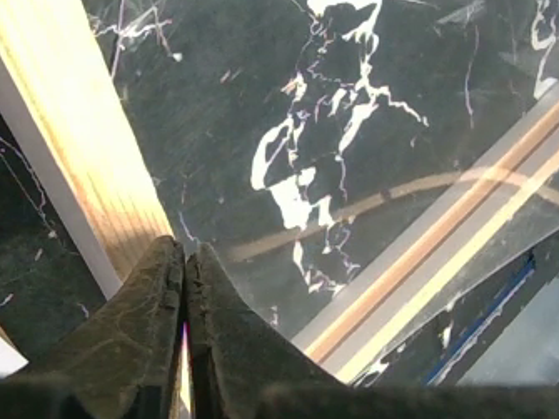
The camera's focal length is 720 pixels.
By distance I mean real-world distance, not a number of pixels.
**Question:** What is the Euclidean distance between point (171, 29) and point (387, 147)? No need to be exact. Use a full sentence.
**Answer:** Point (387, 147) lies at a distance from point (171, 29) of about 119 mm.

**Question:** What is the Euclidean distance between point (362, 212) and point (503, 161)? No need to be exact. Use a full sentence.
**Answer:** Point (503, 161) lies at a distance from point (362, 212) of about 87 mm.

**Question:** What is the Euclidean distance between point (554, 154) and point (551, 262)? No need to be exact. Use a full sentence.
**Answer:** Point (551, 262) lies at a distance from point (554, 154) of about 216 mm.

**Question:** Which one's nearer, point (171, 29) or point (362, 212)? Use a full sentence.
**Answer:** Out of point (171, 29) and point (362, 212), closest to the camera is point (171, 29).

**Question:** How far does the camera sit from point (367, 127)? No need to be exact. Use a full sentence.
**Answer:** In camera coordinates, point (367, 127) has a depth of 232 mm.

